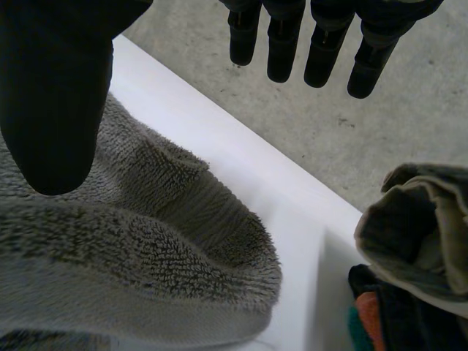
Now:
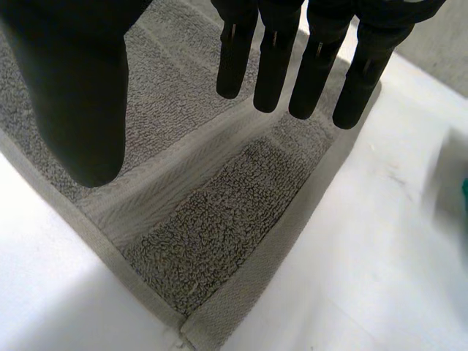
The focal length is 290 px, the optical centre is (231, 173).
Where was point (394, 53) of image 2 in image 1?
[265, 142]
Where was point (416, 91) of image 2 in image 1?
[287, 184]
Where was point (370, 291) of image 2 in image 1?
out of view
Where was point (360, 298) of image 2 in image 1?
out of view
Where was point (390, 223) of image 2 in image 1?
out of view
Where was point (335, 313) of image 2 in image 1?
out of view
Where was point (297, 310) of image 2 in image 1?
out of view
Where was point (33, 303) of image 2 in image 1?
out of view
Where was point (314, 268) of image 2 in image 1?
out of view
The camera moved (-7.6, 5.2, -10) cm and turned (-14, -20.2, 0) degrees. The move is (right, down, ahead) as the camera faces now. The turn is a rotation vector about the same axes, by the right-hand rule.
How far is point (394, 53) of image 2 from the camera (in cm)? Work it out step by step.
In image 1: (265, 142)
Lens distortion: small
Corrected for the turn = (265, 142) rotated by (14, 20.2, 0) degrees = (385, 58)
Disparity in x = 385 - 394 = -9 px, too small to triangulate
Estimated depth ~ 54.4 cm
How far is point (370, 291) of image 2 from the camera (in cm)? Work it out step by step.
In image 1: out of view, so can't triangulate
Estimated depth ~ 18.6 cm
